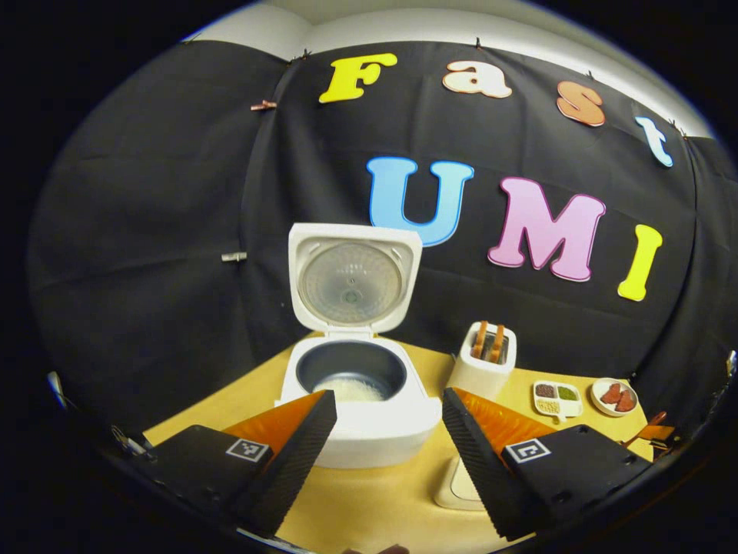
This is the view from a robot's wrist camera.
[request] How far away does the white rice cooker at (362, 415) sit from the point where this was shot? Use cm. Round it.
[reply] That's 26 cm.
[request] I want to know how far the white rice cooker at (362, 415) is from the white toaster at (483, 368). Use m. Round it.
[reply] The distance is about 0.28 m.
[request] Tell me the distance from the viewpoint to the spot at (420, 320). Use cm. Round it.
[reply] It's roughly 79 cm from the lens.
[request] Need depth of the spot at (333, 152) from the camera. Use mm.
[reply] Maybe 752 mm.
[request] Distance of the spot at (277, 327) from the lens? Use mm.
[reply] 983 mm from the camera.
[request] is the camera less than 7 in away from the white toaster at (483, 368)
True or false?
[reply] false
